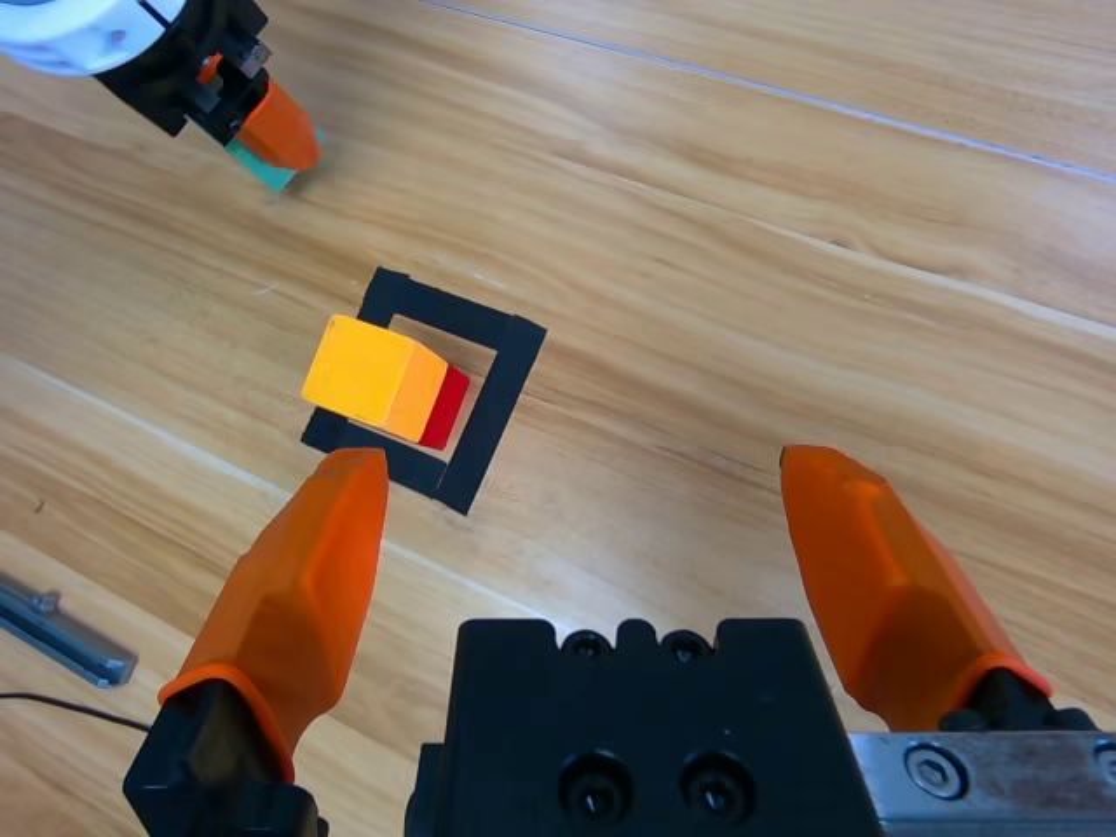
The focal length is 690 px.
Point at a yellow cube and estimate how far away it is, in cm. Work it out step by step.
Pixel: (374, 375)
Endpoints: (317, 354), (434, 399)
Size in the image = √((434 - 317)² + (399 - 354)²) = 125 px
Physical size ≈ 5.2 cm
Distance = focal length · physical size / size in the image = 690 · 5.2 / 125 = 28.7 cm
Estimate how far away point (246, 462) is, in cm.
36.9
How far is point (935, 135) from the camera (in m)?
0.32
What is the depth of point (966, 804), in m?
0.07
